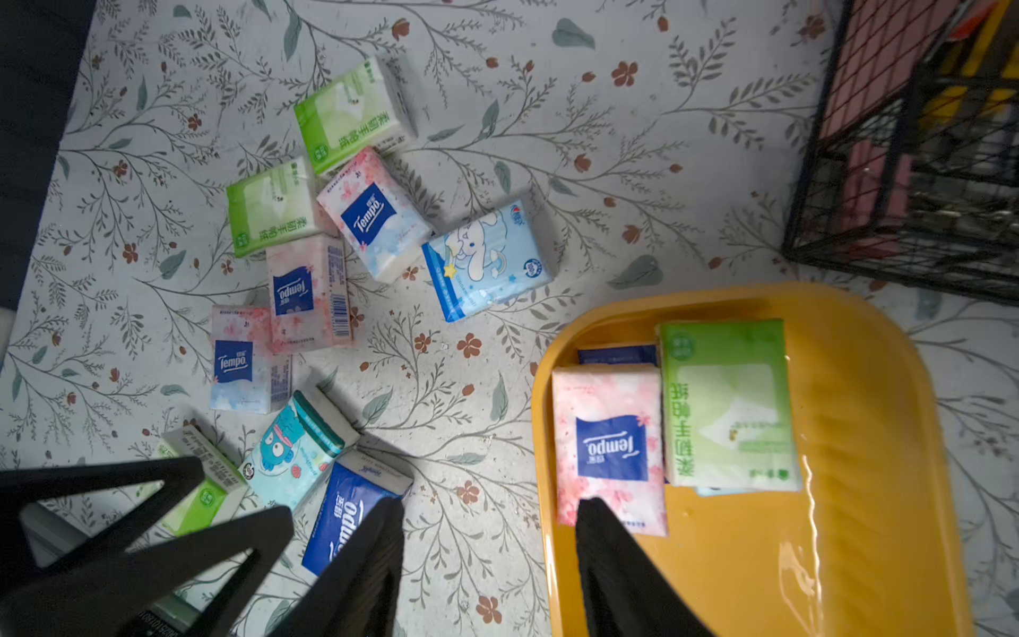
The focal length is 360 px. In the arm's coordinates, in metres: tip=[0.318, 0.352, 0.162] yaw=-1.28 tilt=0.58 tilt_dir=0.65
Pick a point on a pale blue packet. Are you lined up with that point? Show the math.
Pale blue packet: at (486, 264)
Where the gripper would land: (535, 433)
Gap right in the picture ≈ -0.036 m
Gap up in the picture ≈ 0.090 m
Picture right, in the arm's axes = (cos(yaw), sin(yaw)) = (cos(-1.28), sin(-1.28)) = (0.287, -0.958)
Picture up, in the arm's axes = (-sin(yaw), cos(yaw)) = (0.958, 0.287)
Move = gap right × picture right + gap up × picture up = -0.036 × (0.287, -0.958) + 0.090 × (0.958, 0.287) = (0.076, 0.060) m
Goal = tip + move = (0.318, 0.352) + (0.076, 0.060) = (0.394, 0.412) m
Length of the move = √(0.076² + 0.060²) = 0.097 m
Lined up (within 0.02 m)? 0.097 ≥ 0.02, so no
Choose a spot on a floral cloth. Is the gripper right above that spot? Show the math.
Floral cloth: at (649, 169)
Where the gripper would land: (535, 433)
Gap right in the picture ≈ 0.069 m
Gap up in the picture ≈ 0.151 m
Picture right, in the arm's axes = (cos(yaw), sin(yaw)) = (cos(-1.28), sin(-1.28)) = (0.287, -0.958)
Picture up, in the arm's axes = (-sin(yaw), cos(yaw)) = (0.958, 0.287)
Move = gap right × picture right + gap up × picture up = 0.069 × (0.287, -0.958) + 0.151 × (0.958, 0.287) = (0.164, -0.023) m
Goal = tip + move = (0.318, 0.352) + (0.164, -0.023) = (0.482, 0.329) m
Length of the move = √(0.164² + (-0.023)²) = 0.166 m
Lined up (within 0.02 m)? 0.166 ≥ 0.02, so no
